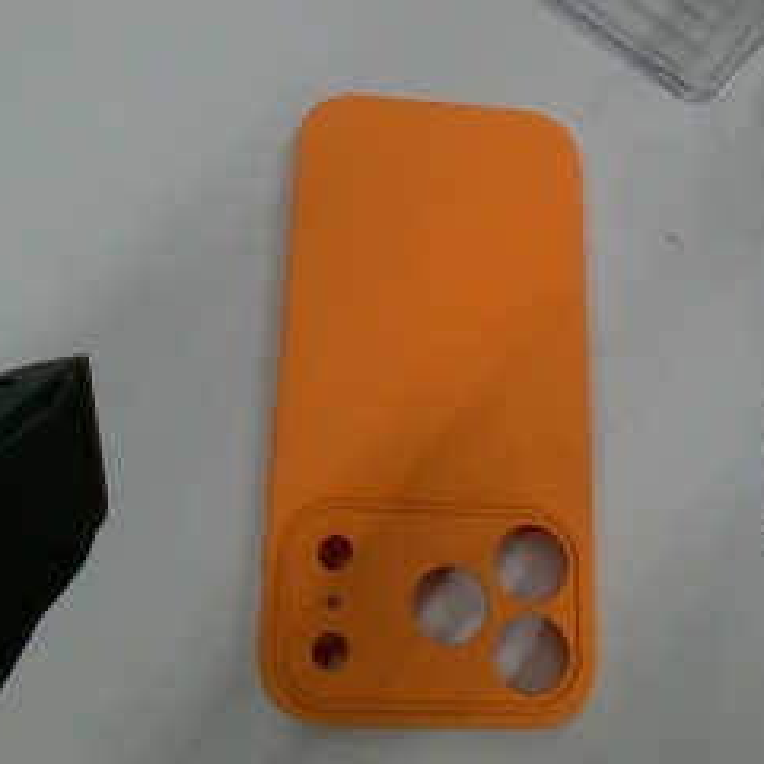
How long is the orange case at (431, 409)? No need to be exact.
15 centimeters
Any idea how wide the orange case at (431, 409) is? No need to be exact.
7 centimeters
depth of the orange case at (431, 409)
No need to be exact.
16 centimeters
